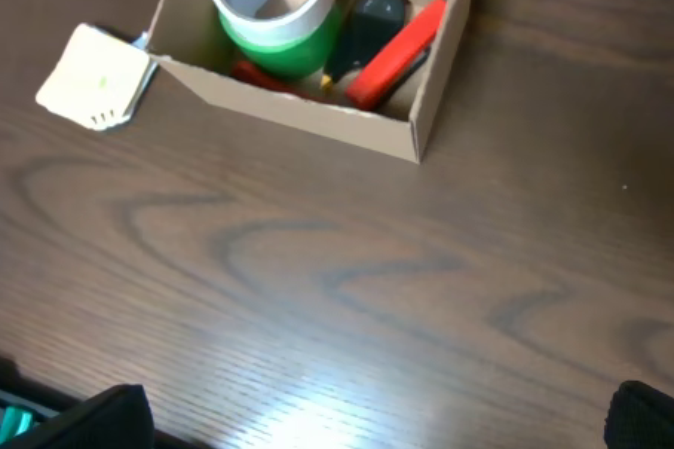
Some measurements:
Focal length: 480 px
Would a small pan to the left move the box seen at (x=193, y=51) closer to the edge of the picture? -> No
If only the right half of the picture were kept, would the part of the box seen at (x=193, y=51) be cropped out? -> Yes
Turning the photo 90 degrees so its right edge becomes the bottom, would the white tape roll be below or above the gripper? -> Above
